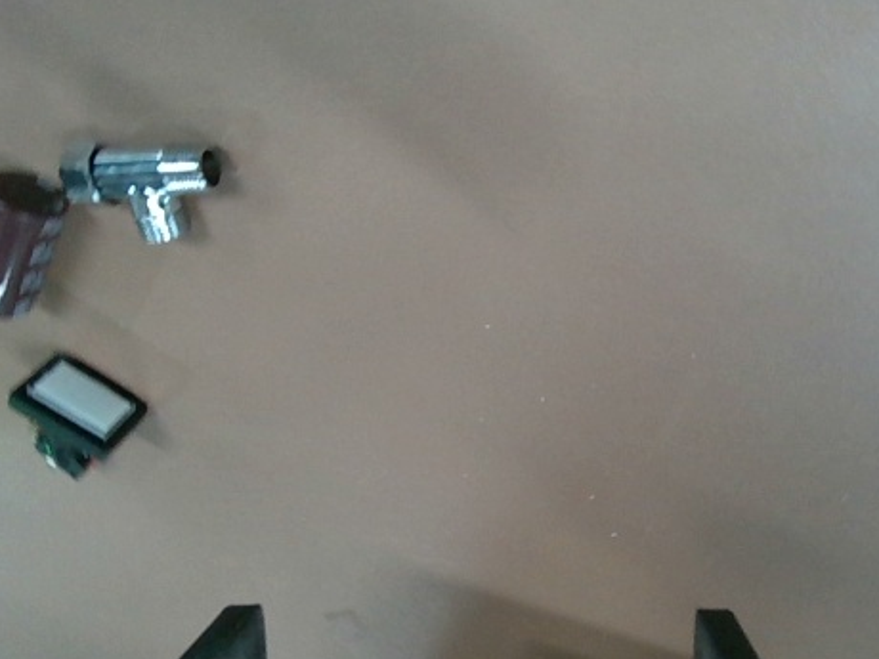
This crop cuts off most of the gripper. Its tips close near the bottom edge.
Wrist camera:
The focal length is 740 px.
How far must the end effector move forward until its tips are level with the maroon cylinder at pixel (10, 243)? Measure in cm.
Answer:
Depth-wise, along the approach, the maroon cylinder at pixel (10, 243) lies in front of the fingers by 14.5cm.
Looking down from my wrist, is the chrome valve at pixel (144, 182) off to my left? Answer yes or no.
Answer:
Yes.
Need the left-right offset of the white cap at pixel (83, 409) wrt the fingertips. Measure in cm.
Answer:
The off-center distance of the white cap at pixel (83, 409) from the gripper centerline is 19.9cm left.
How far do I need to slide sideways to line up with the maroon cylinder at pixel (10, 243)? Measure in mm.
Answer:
Taken left-right from the claw, the maroon cylinder at pixel (10, 243) is located 200mm left.
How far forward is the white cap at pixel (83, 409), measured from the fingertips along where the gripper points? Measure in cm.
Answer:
The approach-axis offset between the TCP and the white cap at pixel (83, 409) is 18.5cm.
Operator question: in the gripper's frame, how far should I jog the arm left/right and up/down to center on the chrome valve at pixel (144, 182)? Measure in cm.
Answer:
To line the gripper up with the chrome valve at pixel (144, 182) in its own frame, it should move 13.8cm left and 12.4cm up.
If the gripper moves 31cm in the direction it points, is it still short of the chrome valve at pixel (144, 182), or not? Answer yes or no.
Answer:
No.
